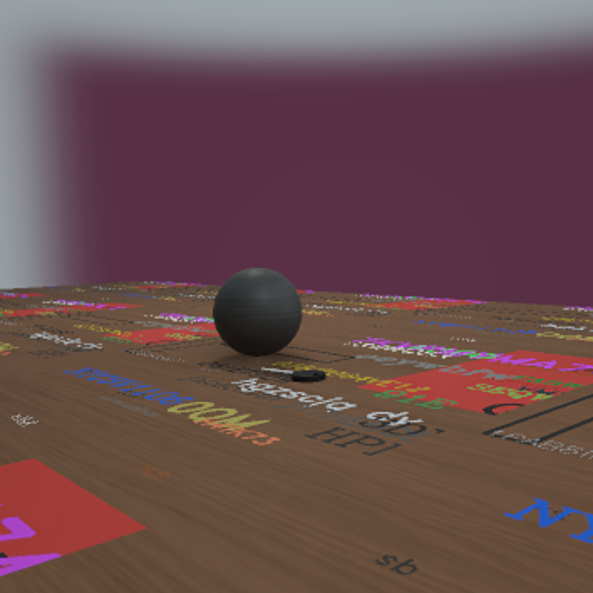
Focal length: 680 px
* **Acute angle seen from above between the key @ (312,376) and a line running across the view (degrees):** 49
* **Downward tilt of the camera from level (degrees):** 4
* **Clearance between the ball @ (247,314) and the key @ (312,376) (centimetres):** 4
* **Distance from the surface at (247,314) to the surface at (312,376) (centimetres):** 9
